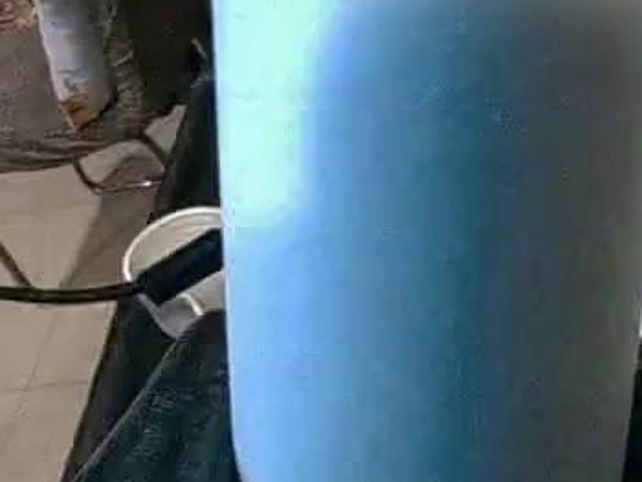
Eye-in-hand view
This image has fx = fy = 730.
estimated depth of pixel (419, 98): 2 in.
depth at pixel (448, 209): 2 in.
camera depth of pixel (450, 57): 2 in.
